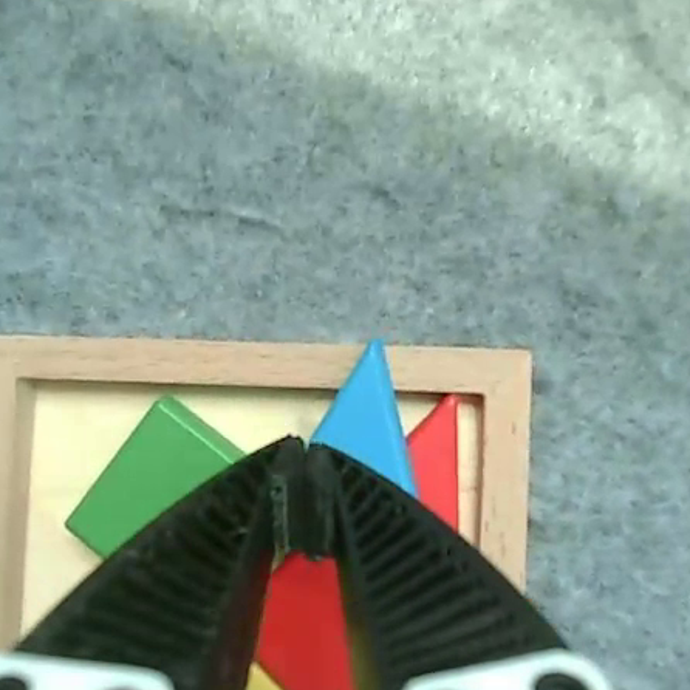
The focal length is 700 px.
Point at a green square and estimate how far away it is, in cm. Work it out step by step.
Location: (174, 450)
Edges: (99, 553), (204, 423)
Span in pixels = sqrt((204 - 99)^2 + (553 - 423)^2) = 167 px
Actual span ≈ 3.3 cm
Distance = focal length * actual span / span in pixels = 700 * 3.3 / 167 = 13.8 cm
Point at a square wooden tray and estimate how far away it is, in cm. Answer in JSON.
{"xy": [58, 399], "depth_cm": 15.8}
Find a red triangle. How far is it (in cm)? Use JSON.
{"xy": [432, 443], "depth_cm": 14.3}
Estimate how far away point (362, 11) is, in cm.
16.1
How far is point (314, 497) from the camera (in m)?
0.112
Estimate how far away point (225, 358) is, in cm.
14.9
